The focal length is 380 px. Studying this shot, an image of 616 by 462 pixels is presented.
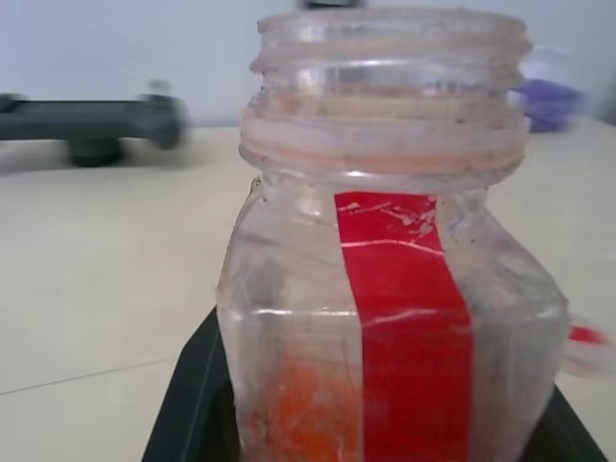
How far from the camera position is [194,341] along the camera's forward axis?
74 mm

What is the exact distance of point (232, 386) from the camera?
6.1cm

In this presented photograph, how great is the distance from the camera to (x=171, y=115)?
38.1 cm

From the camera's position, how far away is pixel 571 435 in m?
0.06

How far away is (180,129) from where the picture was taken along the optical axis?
0.38m
